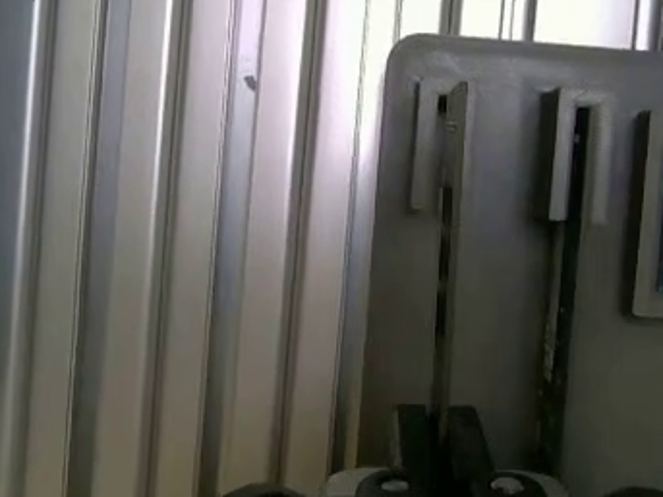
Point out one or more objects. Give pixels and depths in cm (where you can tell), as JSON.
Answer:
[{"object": "grey holder tray", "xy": [491, 364], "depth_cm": 22.4}, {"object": "ram", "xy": [443, 275]}, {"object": "ribbed aluminium table", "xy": [184, 209], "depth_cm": 23.1}]

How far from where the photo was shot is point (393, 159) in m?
0.22

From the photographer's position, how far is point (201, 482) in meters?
0.24

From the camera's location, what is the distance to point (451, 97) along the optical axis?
0.21 m

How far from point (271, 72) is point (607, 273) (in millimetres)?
116

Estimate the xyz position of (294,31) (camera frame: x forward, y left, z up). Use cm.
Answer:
(22.5, 1.1, 6.5)

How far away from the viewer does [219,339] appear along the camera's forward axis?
235 millimetres

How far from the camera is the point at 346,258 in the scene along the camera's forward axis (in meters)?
0.23

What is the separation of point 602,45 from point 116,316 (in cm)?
16.7

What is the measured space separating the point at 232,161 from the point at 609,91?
11.3 centimetres

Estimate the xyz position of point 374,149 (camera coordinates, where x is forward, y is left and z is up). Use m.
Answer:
(0.227, -0.013, 0.030)

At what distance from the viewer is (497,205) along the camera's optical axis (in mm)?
220

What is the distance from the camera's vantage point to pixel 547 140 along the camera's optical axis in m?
0.21

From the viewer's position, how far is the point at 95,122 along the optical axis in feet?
0.76
